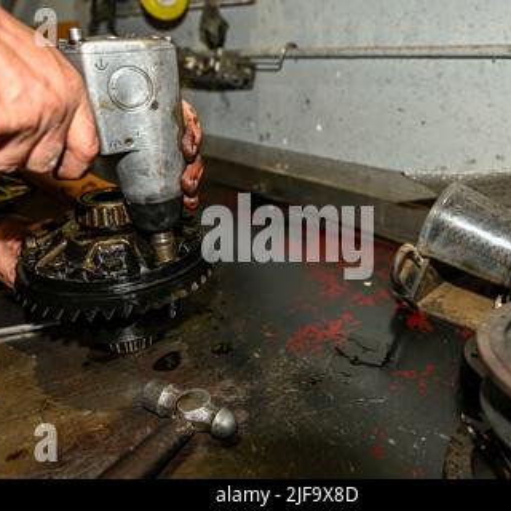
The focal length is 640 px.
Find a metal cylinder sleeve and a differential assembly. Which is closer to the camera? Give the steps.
Metal cylinder sleeve: at (473, 235), depth ≈ 72.6 cm
Differential assembly: at (109, 270), depth ≈ 65.7 cm
Depths: 65.7 < 72.6
Closer to the camera: differential assembly
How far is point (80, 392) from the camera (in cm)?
67.2
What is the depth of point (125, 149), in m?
0.600
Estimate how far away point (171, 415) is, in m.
0.628
